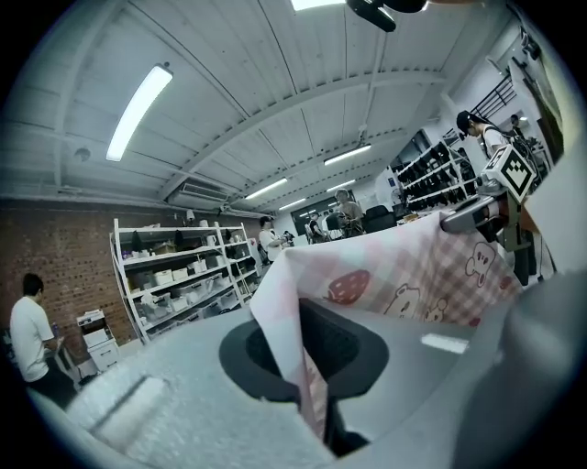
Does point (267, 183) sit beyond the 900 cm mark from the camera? no
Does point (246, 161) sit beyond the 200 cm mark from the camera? yes
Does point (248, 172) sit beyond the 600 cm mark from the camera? no
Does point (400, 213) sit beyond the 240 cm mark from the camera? yes
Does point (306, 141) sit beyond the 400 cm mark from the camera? no
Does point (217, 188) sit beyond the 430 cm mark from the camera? no
